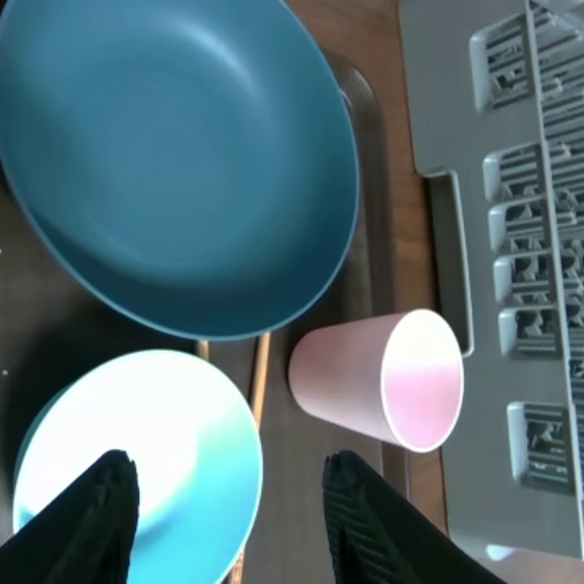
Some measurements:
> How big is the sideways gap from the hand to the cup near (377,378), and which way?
3.0in to the right
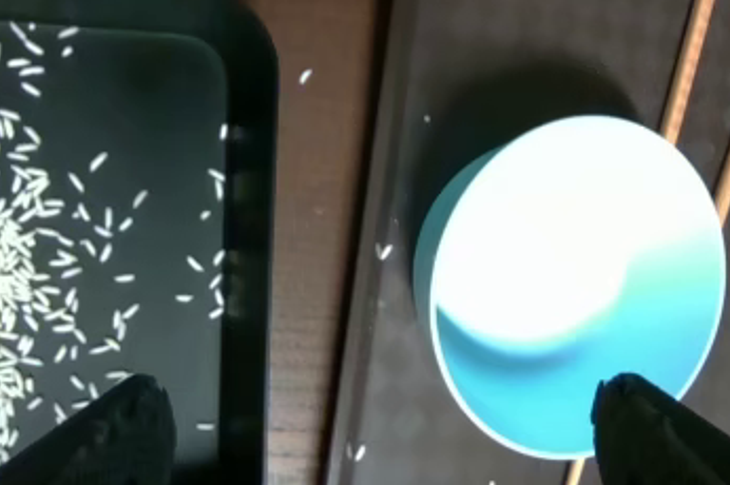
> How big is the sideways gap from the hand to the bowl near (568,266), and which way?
3.1in to the right
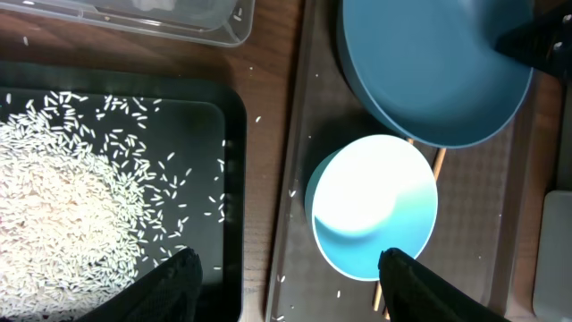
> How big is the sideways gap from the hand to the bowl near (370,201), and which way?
3.1in to the right
